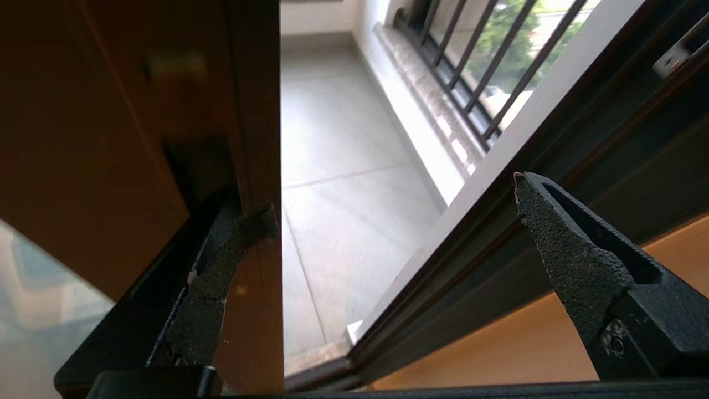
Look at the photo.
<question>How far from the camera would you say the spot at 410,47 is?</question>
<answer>155.5 centimeters.</answer>
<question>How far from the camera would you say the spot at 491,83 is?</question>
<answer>128.1 centimeters.</answer>
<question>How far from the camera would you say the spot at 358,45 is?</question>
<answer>181.3 centimeters.</answer>
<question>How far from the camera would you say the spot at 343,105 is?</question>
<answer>167.5 centimeters.</answer>
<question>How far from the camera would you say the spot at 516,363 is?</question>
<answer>45.5 centimeters.</answer>
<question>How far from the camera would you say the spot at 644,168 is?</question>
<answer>23.3 centimeters.</answer>
